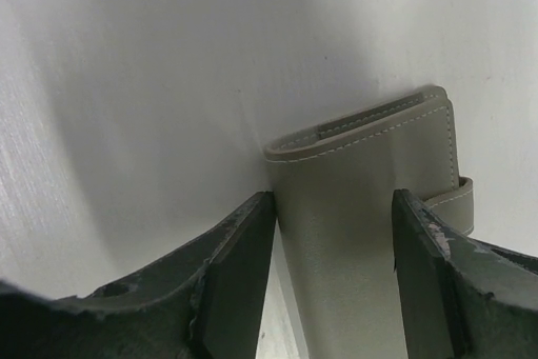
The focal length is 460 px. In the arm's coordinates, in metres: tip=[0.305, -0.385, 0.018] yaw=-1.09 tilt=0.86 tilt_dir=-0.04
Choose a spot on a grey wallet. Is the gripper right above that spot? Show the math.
Grey wallet: at (379, 151)
Where the gripper would land: (329, 198)
Offset right in the image ~ 0.015 m
Offset up in the image ~ 0.014 m
Image right, in the arm's axes = (cos(yaw), sin(yaw)) = (cos(-1.09), sin(-1.09)) = (0.462, -0.887)
Image up, in the arm's axes = (-sin(yaw), cos(yaw)) = (0.887, 0.462)
Move = offset right * image right + offset up * image up = 0.015 * (0.462, -0.887) + 0.014 * (0.887, 0.462) = (0.019, -0.007) m
Target = tip + move = (0.305, -0.385) + (0.019, -0.007) = (0.324, -0.392) m
Distance to move = sqrt(0.019**2 + (-0.007)**2) = 0.02025 m
Lined up (within 0.02 m)? 0.02025 >= 0.02, so no
